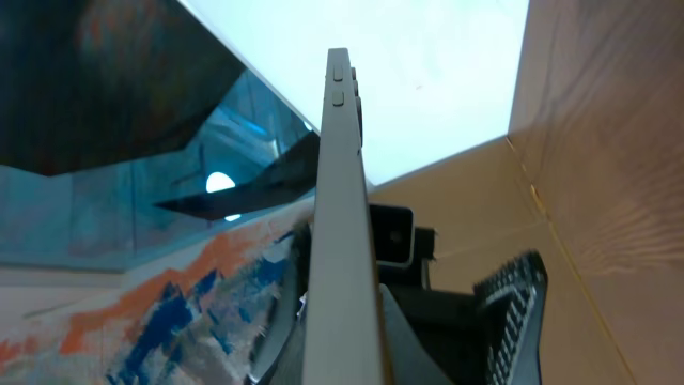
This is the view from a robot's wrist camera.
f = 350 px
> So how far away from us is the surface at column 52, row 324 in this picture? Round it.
47 inches
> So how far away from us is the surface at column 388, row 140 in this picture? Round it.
28 inches
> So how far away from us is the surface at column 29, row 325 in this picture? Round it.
49 inches
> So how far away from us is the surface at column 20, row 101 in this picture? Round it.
18 inches
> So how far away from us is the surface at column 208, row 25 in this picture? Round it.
15 inches
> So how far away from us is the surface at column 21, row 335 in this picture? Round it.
49 inches
